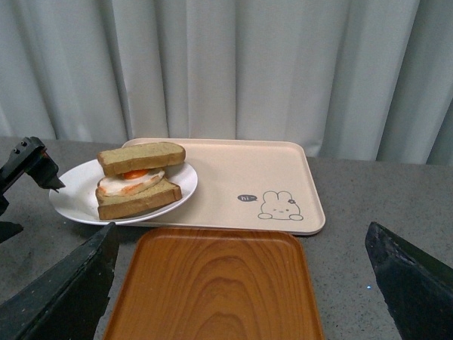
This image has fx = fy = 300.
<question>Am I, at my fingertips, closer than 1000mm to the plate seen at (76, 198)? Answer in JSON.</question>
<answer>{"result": true}</answer>
